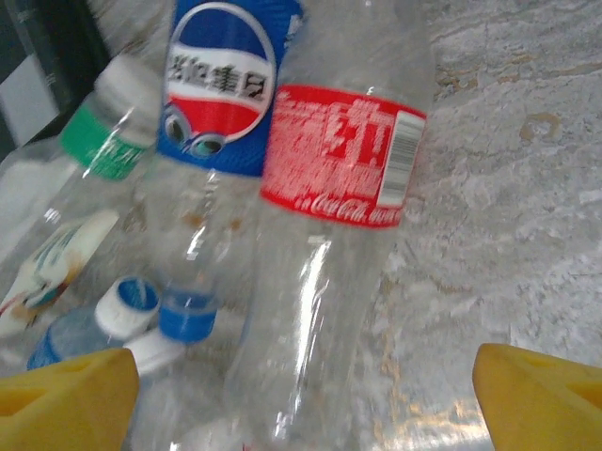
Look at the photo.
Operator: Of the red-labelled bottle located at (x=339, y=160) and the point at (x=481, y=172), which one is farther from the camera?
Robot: It would be the point at (x=481, y=172).
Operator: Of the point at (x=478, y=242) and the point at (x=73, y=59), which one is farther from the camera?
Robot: It would be the point at (x=73, y=59).
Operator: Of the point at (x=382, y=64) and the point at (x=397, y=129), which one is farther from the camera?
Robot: It would be the point at (x=382, y=64).
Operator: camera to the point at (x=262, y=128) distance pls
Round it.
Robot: The camera is 16 centimeters from the point at (x=262, y=128).
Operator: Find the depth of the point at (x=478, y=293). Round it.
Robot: Depth: 17 centimeters.
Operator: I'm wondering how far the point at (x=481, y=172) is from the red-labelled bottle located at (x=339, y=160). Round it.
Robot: ~8 centimeters
